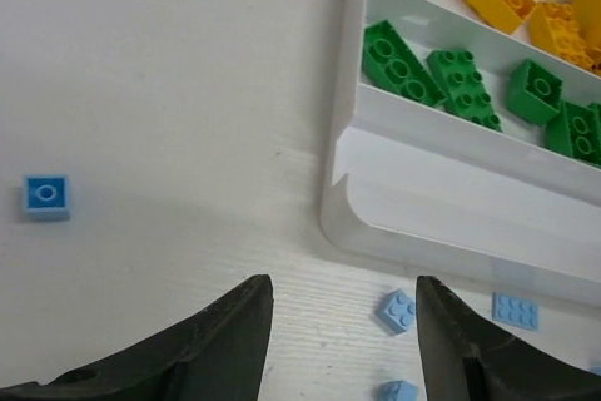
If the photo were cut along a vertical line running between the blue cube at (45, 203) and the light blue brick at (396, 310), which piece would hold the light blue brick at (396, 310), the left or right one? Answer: right
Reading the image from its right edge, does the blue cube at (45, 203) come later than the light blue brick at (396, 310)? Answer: yes
